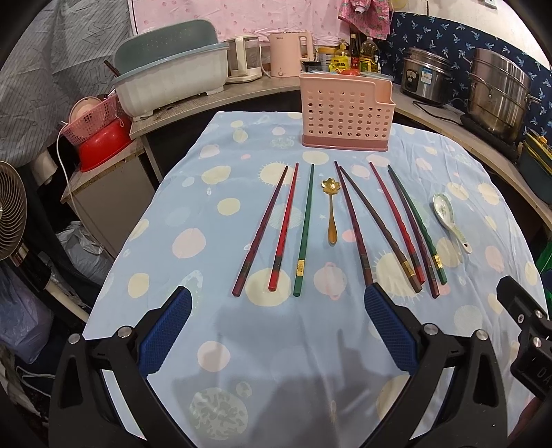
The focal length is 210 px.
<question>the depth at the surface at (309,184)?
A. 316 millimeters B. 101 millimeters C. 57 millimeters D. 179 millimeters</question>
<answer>A.</answer>
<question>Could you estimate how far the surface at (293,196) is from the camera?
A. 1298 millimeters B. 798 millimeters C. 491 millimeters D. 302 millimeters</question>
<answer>D.</answer>
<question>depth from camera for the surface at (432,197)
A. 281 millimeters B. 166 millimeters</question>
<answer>A.</answer>
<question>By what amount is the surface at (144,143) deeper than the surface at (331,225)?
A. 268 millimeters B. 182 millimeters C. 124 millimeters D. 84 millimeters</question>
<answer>A.</answer>
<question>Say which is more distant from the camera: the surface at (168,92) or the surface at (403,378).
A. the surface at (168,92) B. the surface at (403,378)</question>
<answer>A.</answer>
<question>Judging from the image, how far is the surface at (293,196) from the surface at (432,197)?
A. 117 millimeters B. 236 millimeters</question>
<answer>B.</answer>
